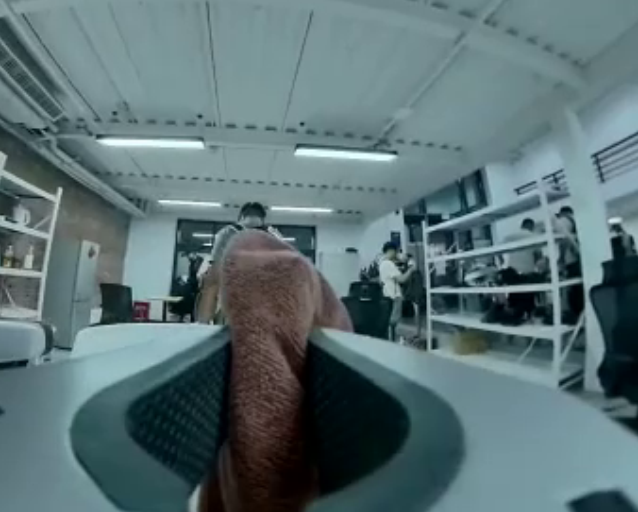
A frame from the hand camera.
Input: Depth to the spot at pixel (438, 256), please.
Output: Approx. 3.94m.
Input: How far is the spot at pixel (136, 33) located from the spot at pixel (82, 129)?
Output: Approx. 1.82m.
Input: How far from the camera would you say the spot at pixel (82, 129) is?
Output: Approx. 2.49m.
